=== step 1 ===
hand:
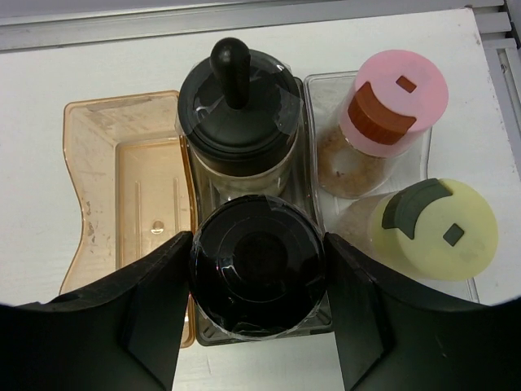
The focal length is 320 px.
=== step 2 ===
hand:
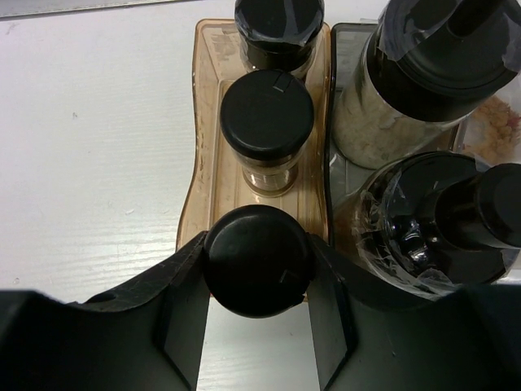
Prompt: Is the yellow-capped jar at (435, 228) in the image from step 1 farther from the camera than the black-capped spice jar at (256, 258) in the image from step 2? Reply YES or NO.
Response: YES.

